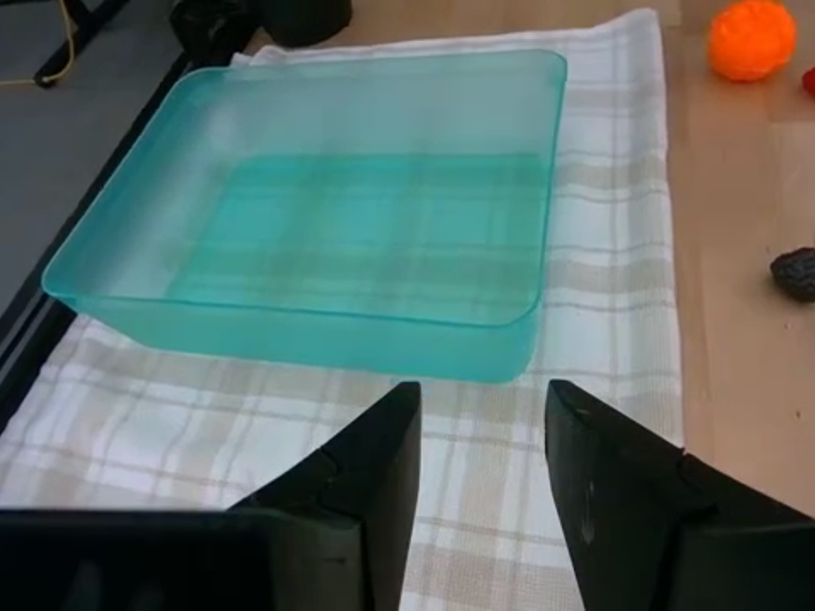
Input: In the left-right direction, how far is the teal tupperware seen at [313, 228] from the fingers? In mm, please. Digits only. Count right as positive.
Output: -91
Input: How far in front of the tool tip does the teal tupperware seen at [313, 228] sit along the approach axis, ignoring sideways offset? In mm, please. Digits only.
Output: 257
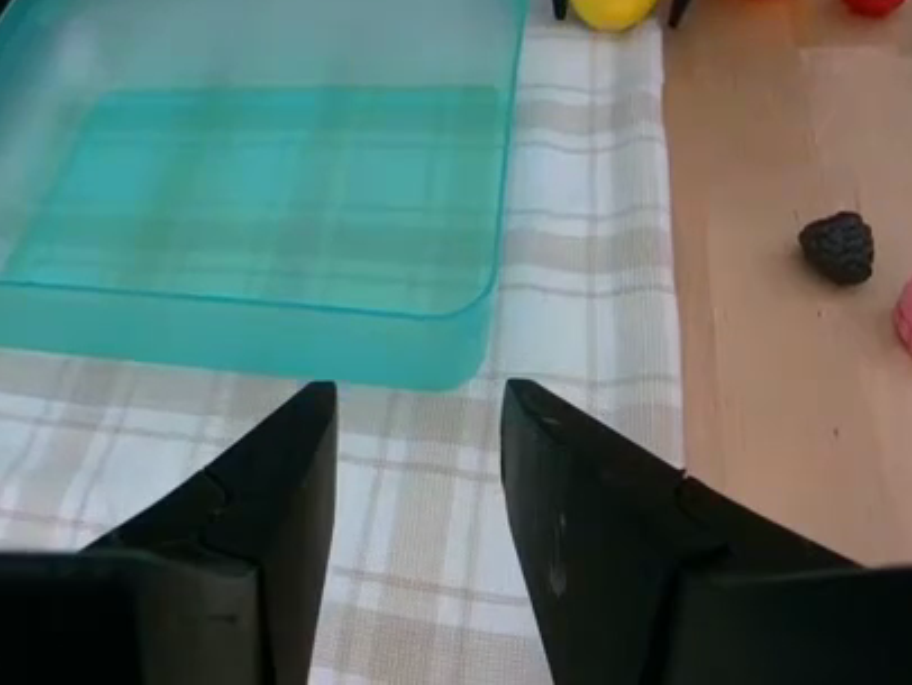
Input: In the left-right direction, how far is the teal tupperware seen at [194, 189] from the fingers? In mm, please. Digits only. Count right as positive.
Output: -91
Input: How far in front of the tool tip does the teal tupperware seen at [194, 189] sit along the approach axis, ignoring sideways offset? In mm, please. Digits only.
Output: 255
